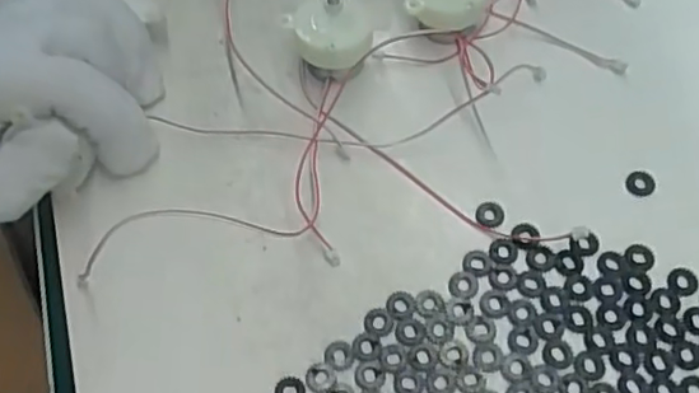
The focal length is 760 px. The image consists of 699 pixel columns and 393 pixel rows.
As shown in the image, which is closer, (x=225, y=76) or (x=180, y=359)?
(x=180, y=359)

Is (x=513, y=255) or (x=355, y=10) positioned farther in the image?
(x=355, y=10)

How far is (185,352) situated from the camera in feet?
0.881

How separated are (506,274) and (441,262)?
2.4cm

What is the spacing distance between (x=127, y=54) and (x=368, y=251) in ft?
0.405

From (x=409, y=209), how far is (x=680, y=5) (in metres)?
0.154

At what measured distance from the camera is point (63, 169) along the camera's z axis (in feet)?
0.888

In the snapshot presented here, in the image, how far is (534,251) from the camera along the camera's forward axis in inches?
11.08

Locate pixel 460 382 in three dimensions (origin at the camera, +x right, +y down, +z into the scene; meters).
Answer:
(0.038, 0.064, 0.261)

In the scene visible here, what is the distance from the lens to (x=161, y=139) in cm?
30.3

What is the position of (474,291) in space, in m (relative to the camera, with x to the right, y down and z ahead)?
(0.045, 0.035, 0.276)

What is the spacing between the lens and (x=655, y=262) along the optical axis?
0.279 meters

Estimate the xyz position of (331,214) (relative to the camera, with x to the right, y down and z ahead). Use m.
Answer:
(-0.007, 0.007, 0.293)

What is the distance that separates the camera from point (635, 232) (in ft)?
0.934

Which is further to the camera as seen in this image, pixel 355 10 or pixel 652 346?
pixel 355 10

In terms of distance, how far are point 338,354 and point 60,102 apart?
13.4cm

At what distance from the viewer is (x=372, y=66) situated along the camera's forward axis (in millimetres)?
325

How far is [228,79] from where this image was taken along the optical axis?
0.319m

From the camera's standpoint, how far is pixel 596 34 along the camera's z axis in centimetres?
32.3

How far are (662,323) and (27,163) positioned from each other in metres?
0.231

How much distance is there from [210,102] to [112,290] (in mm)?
86
